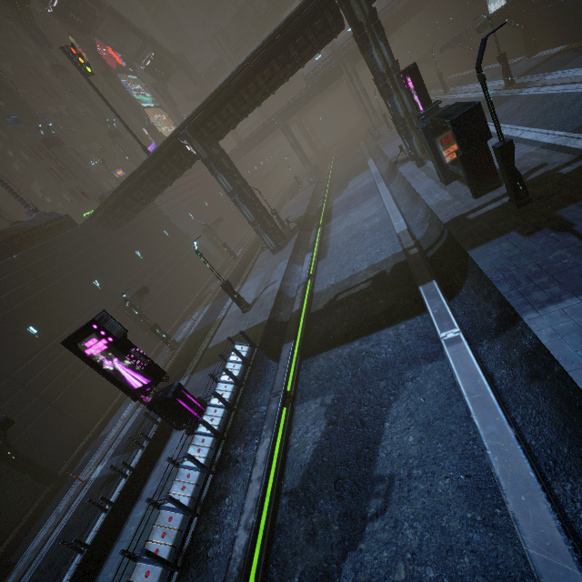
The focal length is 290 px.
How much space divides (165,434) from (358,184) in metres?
30.3

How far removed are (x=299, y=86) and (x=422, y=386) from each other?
8105 cm

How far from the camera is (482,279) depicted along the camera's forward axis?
9570mm

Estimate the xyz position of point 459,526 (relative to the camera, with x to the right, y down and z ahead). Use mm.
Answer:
(3433, 4802, 5922)

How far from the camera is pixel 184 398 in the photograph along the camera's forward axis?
11414 mm

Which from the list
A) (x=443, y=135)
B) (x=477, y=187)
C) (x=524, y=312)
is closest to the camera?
(x=524, y=312)

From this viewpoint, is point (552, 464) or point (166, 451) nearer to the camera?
point (552, 464)

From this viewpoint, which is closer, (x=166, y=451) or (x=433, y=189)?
(x=166, y=451)

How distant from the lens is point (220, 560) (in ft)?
26.4

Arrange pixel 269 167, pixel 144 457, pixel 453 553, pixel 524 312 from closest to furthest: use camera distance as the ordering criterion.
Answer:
pixel 453 553 → pixel 524 312 → pixel 144 457 → pixel 269 167

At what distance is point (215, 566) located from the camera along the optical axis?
794 cm

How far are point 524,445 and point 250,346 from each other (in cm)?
1096

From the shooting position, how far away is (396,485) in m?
7.20

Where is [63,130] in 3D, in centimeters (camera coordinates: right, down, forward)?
(-3244, -2286, 4144)

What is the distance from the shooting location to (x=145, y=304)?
27656mm

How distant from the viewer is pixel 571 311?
6781 millimetres

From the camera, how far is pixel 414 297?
12.2 meters

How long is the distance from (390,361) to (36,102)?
57.1m

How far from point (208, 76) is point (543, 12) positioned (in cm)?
5680

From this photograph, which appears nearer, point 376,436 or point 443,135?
point 376,436

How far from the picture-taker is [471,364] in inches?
301

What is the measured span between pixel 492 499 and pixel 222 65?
7503 cm

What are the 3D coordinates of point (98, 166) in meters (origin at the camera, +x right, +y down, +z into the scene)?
(-28.90, -18.65, 43.72)
